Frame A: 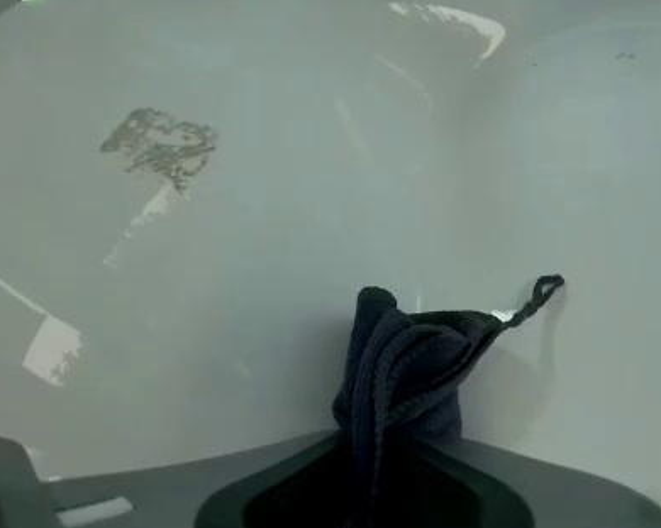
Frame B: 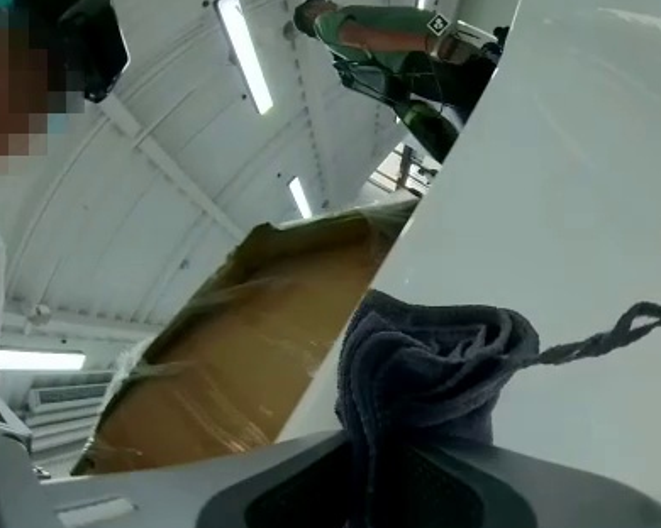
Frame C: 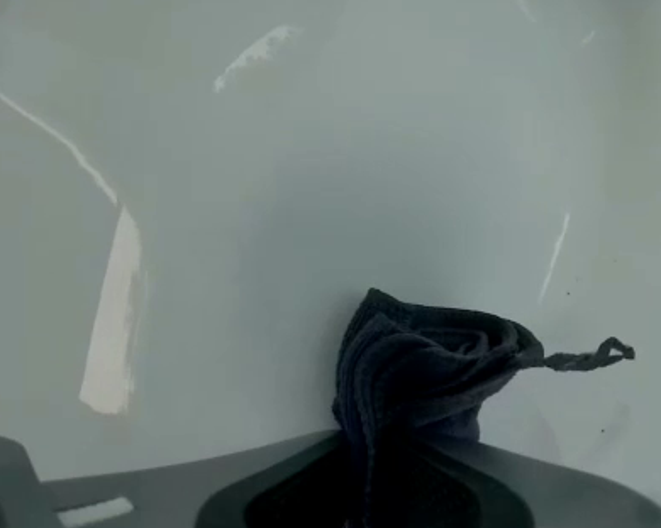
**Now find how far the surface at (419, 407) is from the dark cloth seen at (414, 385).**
9 mm

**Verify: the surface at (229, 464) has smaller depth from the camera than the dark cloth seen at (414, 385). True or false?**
True

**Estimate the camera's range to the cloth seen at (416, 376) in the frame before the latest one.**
88 mm

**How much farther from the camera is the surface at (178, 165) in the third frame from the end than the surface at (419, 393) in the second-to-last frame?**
52 mm

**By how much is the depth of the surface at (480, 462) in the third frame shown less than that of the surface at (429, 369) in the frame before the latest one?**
33 mm

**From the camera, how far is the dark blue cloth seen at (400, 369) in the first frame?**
91 mm

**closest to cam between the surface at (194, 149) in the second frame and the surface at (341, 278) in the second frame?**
The surface at (341, 278) in the second frame

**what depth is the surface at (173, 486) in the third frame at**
49 mm

